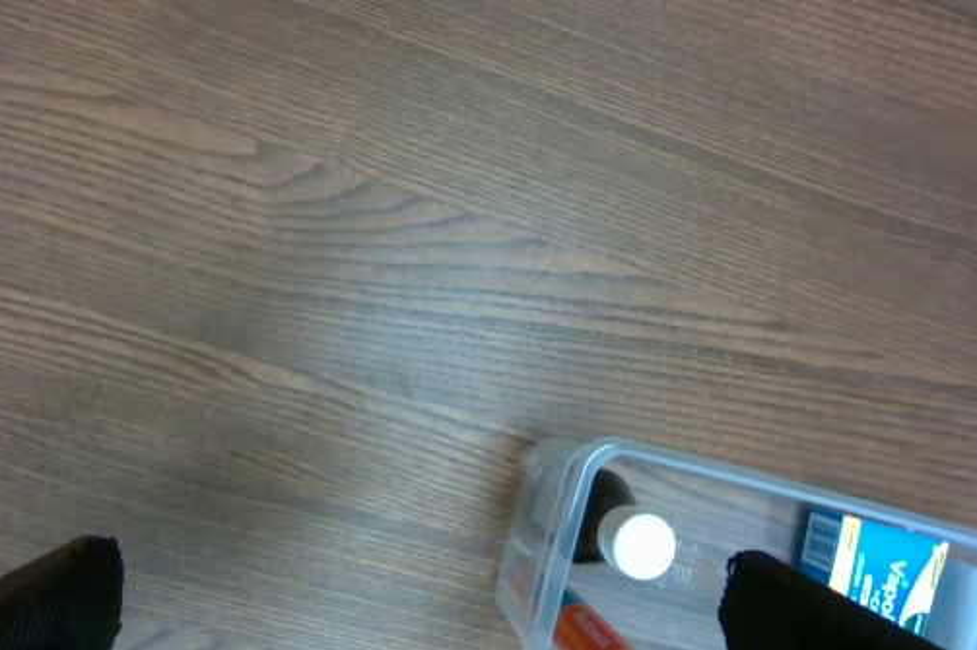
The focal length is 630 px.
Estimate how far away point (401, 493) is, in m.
0.380
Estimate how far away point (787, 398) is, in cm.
42.7
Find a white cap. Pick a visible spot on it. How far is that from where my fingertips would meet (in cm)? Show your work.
Where the fingertips would meet: pixel (414, 574), depth ≈ 9.5 cm
White cap: pixel (636, 534), depth ≈ 28.1 cm
Forward = object depth - fingertip depth = 28.1 - 9.5 = 18.6 cm
Right of the fingertips ≈ 9.7 cm
Down from the fingertips ≈ 4.8 cm
Distance = √(forward² + right² + down²) = √(18.6² + 9.7² + 4.8²) = 21.5 cm
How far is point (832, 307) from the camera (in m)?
0.434
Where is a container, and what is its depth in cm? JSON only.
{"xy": [735, 511], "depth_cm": 41.8}
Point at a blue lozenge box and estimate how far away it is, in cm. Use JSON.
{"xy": [876, 561], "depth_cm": 39.2}
